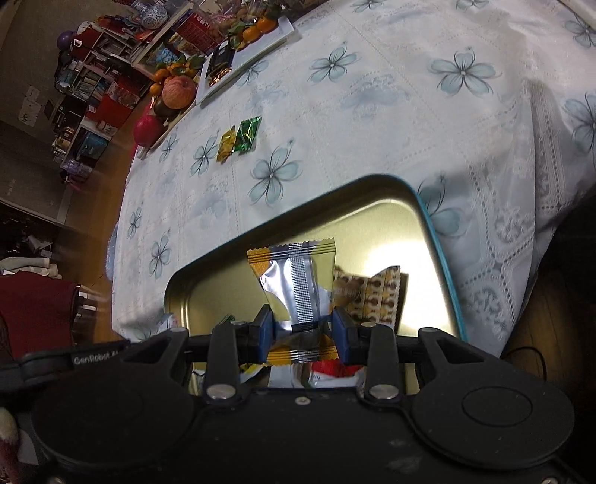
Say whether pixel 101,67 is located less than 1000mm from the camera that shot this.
nope

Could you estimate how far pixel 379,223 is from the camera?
The camera is 9.0in from pixel 379,223.

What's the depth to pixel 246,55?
Somewhere near 18.9in.

